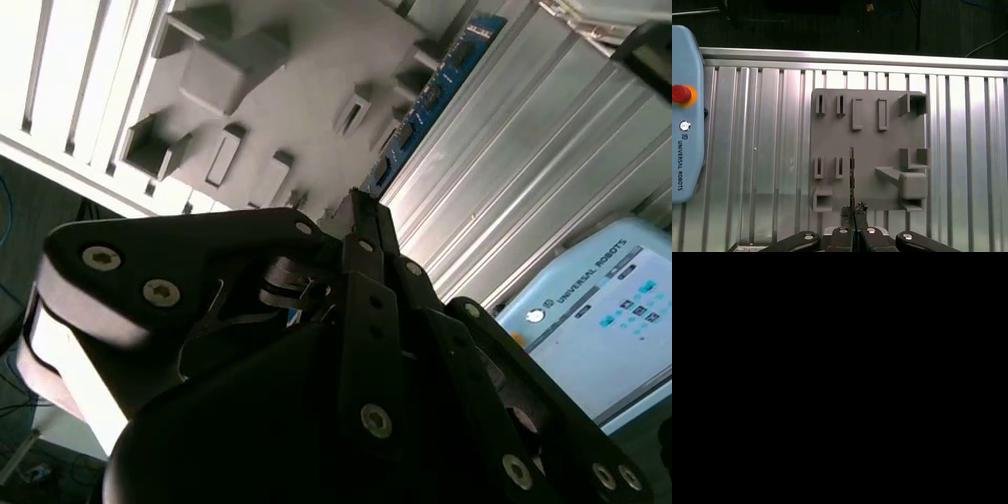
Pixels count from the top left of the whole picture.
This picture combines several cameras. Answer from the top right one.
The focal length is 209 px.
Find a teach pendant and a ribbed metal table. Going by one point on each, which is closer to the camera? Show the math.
Teach pendant: at (685, 116), depth ≈ 33.4 cm
Ribbed metal table: at (766, 157), depth ≈ 37.2 cm
Depths: 33.4 < 37.2
Closer: teach pendant
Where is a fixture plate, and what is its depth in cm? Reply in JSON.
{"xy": [869, 157], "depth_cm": 37.4}
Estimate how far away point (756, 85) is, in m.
0.38
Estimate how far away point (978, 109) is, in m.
0.40
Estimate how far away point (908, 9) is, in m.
1.24
